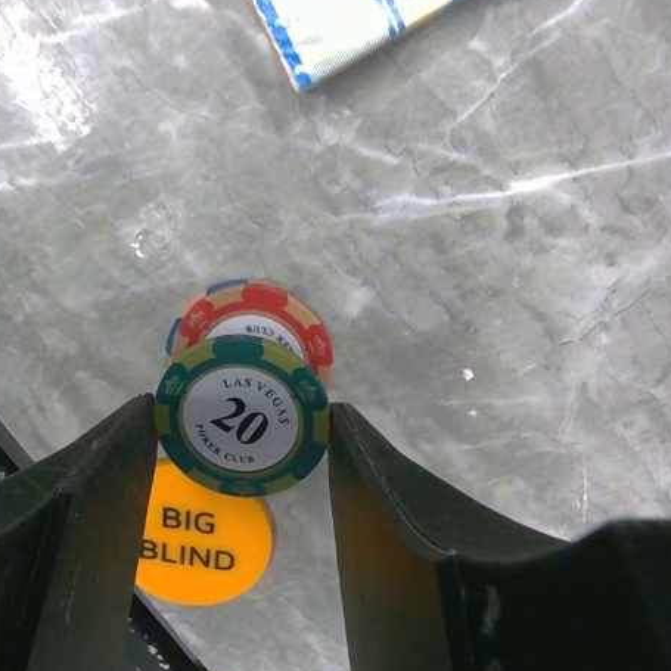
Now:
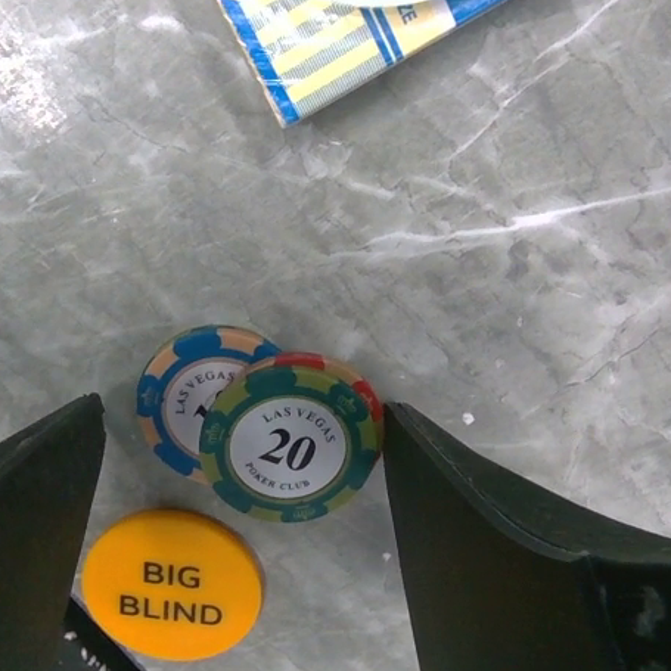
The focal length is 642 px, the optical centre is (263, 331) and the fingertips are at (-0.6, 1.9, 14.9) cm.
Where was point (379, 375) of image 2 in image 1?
[384, 331]
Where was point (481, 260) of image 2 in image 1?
[480, 223]
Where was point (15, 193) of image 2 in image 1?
[55, 157]
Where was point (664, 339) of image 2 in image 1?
[653, 300]
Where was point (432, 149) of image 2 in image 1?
[435, 118]
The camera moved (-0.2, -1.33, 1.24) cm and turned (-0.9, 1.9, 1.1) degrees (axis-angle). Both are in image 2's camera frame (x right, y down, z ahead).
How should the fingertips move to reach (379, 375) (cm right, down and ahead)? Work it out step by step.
Same point in image 1: (384, 331)
Lens distortion: small
Without the rotation = (384, 331) rotated by (0.9, -1.9, -1.1) degrees = (362, 319)
Disparity in y = 319 - 375 = -56 px
Pixels from centre = 319 - 331 = -12 px
Depth = (focal length × move down - pixels from centre × move ahead) / disparity = (642 × (-1.33) - (-12) × 1.24) / (-56) = (-853.86 - (-14.88)) / (-56) = -838.98 / (-56) = 15.0 cm
Right of the camera = (x - centre x) × depth / focal length = (379 - 263) × 15.0 / 642 = 2.7 cm
Down from the camera = (y - centre y) × depth / focal length = (375 - 331) × 15.0 / 642 = 1.0 cm
Offset = (right, down, depth) - fingertips = (2.7, 1.0, 15.0) - (-0.6, 1.9, 14.9) = (3.3, -0.9, 0.1) cm
Between the fingers? maybe
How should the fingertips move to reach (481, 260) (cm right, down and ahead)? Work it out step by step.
Same point in image 1: (480, 223)
Lens distortion: small
Without the rotation = (480, 223) rotated by (0.9, -1.9, -1.1) degrees = (455, 210)
Disparity in y = 210 - 260 = -50 px
Pixels from centre = 210 - 331 = -121 px
Depth = (focal length × move down - pixels from centre × move ahead) / disparity = (642 × (-1.33) - (-121) × 1.24) / (-50) = (-853.86 - (-150.04)) / (-50) = -703.82 / (-50) = 14.1 cm
Right of the camera = (x - centre x) × depth / focal length = (481 - 263) × 14.1 / 642 = 4.8 cm
Down from the camera = (y - centre y) × depth / focal length = (260 - 331) × 14.1 / 642 = -1.6 cm
Offset = (right, down, depth) - fingertips = (4.8, -1.6, 14.1) - (-0.6, 1.9, 14.9) = (5.4, -3.5, -0.8) cm
Between the fingers? no
